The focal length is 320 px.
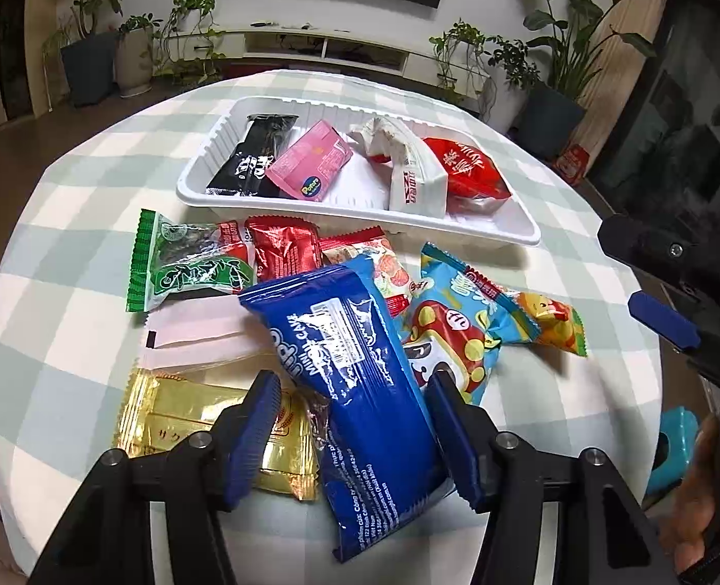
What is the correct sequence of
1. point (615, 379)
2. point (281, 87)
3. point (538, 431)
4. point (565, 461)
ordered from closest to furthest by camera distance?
1. point (565, 461)
2. point (538, 431)
3. point (615, 379)
4. point (281, 87)

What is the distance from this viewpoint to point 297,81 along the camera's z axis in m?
0.426

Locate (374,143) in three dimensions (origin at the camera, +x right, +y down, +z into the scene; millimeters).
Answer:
(15, -145, 286)

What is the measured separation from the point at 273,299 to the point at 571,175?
2551 millimetres

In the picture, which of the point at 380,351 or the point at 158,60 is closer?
the point at 380,351

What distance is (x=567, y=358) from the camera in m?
0.208

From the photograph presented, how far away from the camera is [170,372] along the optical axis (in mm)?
133

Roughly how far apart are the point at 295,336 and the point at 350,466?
0.048 metres

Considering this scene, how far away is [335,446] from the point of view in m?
0.098

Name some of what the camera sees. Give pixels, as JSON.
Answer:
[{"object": "white plastic tray", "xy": [491, 222]}]

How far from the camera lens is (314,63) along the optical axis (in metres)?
1.627

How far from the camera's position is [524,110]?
182.9cm

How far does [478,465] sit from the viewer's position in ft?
0.211

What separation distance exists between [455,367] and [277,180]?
0.171 m

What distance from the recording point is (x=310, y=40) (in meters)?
1.565

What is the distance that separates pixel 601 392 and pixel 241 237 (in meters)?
0.294

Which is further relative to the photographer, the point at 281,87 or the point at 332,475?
the point at 281,87

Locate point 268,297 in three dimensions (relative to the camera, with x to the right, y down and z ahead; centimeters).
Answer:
(-3.3, 0.2, 11.1)
